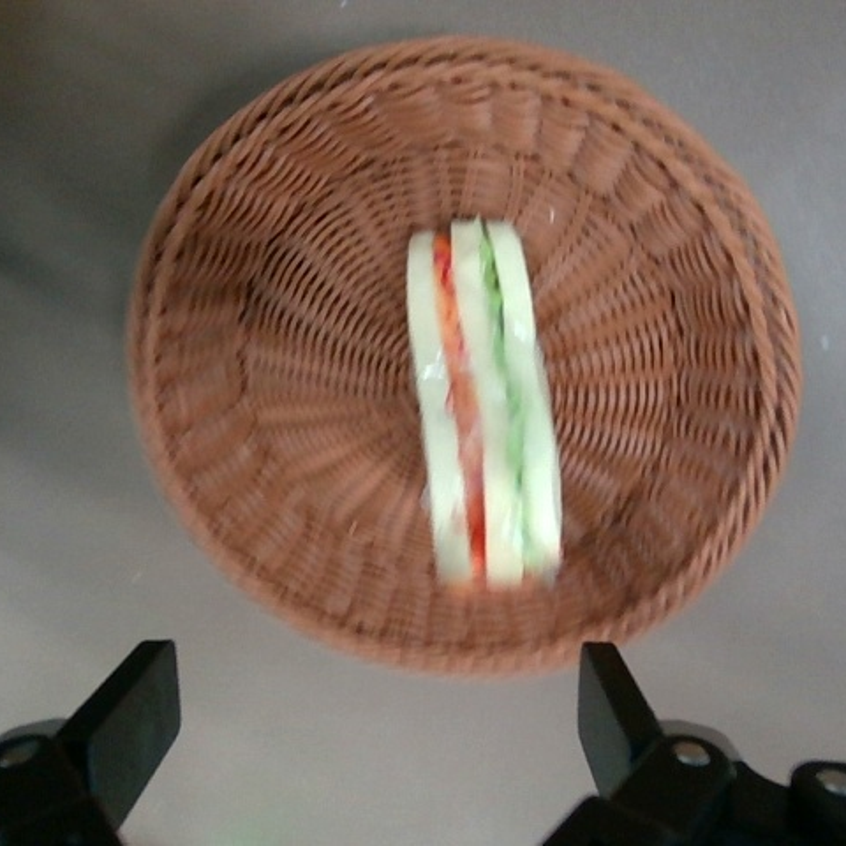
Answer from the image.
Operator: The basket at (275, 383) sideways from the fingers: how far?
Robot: 6.8 cm to the left.
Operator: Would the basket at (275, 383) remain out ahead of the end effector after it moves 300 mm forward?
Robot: No.
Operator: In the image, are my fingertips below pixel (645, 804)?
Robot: No.
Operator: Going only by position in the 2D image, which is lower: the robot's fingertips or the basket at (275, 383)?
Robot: The robot's fingertips.
